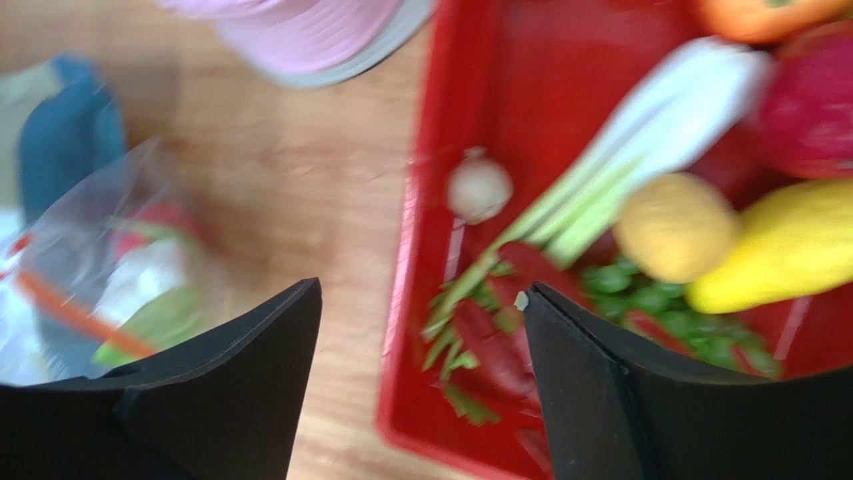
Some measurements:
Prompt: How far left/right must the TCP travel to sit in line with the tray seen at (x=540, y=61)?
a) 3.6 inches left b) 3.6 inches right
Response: b) 3.6 inches right

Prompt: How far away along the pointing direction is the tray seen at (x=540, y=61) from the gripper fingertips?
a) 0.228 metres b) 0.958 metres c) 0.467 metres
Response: a) 0.228 metres

